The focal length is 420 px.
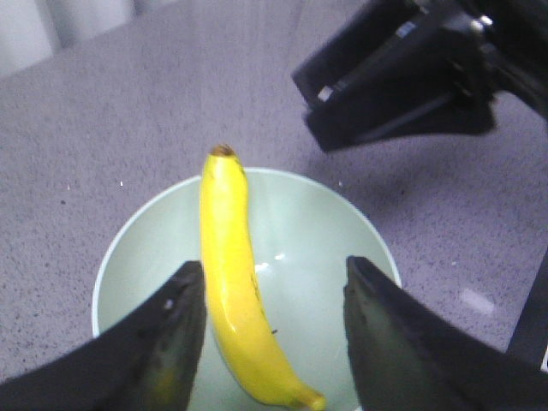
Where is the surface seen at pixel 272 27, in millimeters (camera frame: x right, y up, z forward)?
(-3, 256, 675)

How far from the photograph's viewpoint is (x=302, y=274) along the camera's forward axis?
0.362 meters

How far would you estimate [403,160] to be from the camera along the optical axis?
50.3cm

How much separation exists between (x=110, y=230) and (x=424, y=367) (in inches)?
14.71

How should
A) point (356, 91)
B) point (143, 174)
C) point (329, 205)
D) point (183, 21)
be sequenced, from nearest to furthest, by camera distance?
1. point (356, 91)
2. point (329, 205)
3. point (143, 174)
4. point (183, 21)

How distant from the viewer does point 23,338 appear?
0.324m

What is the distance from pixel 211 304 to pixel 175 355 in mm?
228

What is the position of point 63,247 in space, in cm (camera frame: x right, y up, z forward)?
(-18.7, -5.3, 37.8)

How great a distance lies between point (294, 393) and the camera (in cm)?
26.7

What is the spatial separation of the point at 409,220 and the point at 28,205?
377 millimetres

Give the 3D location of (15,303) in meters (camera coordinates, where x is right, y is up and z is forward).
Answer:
(-0.207, -0.092, 0.340)

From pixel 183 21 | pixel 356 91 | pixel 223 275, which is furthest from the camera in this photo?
pixel 183 21

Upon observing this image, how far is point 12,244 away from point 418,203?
39.7 centimetres

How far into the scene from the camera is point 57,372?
6.1 cm

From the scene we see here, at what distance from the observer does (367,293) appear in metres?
0.094

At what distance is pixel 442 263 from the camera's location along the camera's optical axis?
1.350ft

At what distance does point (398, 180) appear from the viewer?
18.93 inches

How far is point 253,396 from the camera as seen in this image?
27.9cm

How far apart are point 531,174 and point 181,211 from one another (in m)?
0.420

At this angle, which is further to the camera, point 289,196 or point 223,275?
point 289,196

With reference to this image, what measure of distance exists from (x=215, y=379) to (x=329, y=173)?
256mm

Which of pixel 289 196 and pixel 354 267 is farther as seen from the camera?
pixel 289 196

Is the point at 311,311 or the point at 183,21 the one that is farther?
the point at 183,21
